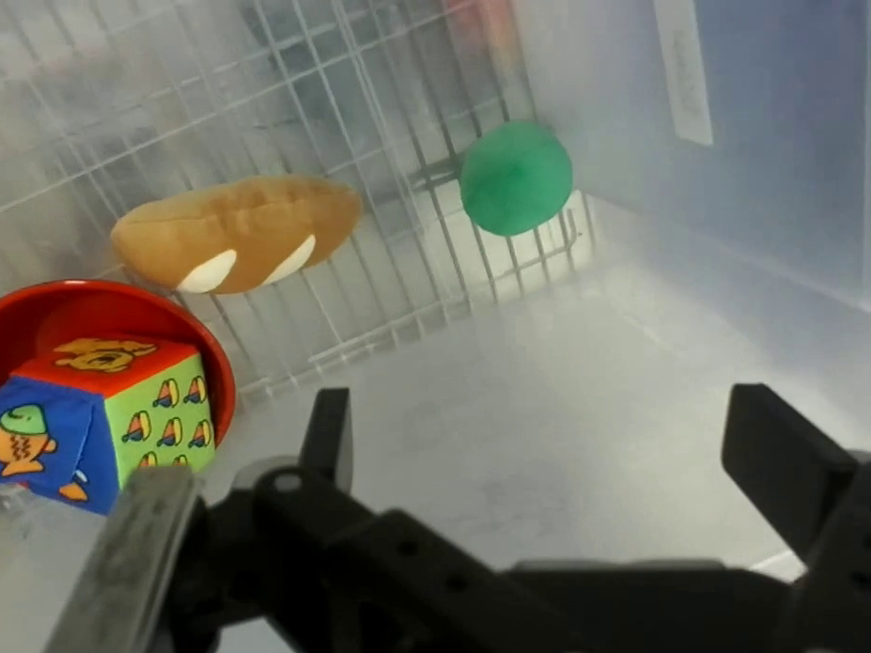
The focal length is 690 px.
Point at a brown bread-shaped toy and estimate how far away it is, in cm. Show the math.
Position in the image: (239, 231)
Edges: (121, 262), (362, 210)
Size in pixels = sqrt((362 - 121)^2 + (262 - 210)^2) = 247 px
Real size: about 14.1 cm
Depth = focal length * real size / size in pixels = 690 * 14.1 / 247 = 39.4 cm
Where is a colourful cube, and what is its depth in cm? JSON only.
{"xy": [159, 413], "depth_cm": 39.6}
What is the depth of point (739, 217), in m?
0.306
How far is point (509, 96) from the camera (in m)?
0.433
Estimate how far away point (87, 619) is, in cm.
8.4
